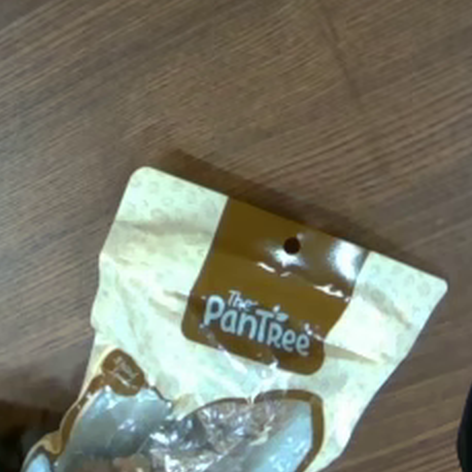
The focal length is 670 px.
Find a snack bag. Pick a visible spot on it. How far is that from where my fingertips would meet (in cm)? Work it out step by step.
Where the fingertips would meet: pixel (140, 406), depth ≈ 9.5 cm
Snack bag: pixel (260, 320), depth ≈ 29.3 cm
Forward = object depth − fingertip depth = 29.3 − 9.5 = 19.8 cm
Right of the fingertips ≈ 5.2 cm
Down from the fingertips ≈ 3.5 cm
Total distance = √(forward² + right² + down²) = √(19.8² + 5.2² + 3.5²) = 20.8 cm
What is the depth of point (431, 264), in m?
0.31
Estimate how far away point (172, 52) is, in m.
0.30
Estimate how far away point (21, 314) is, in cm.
33.7
